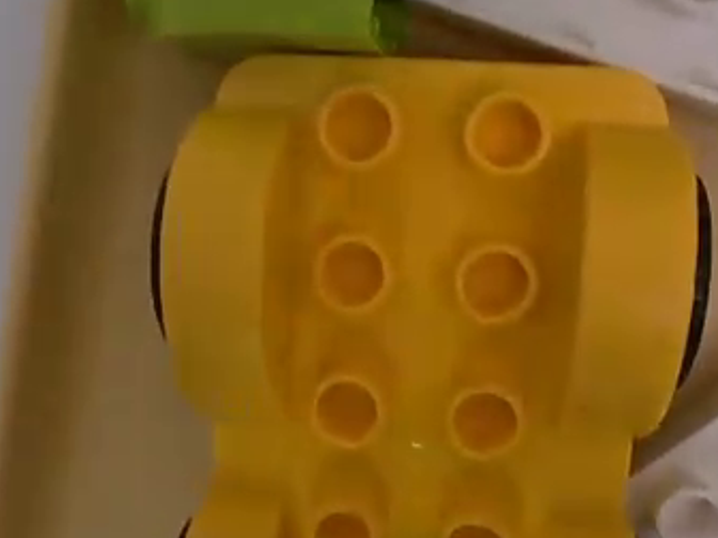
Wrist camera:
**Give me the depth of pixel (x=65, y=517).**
5.4 inches

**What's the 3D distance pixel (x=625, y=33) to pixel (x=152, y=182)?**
2.7 inches

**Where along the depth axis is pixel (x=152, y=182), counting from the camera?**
5.0 inches

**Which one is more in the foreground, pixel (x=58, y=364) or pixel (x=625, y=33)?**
pixel (x=625, y=33)

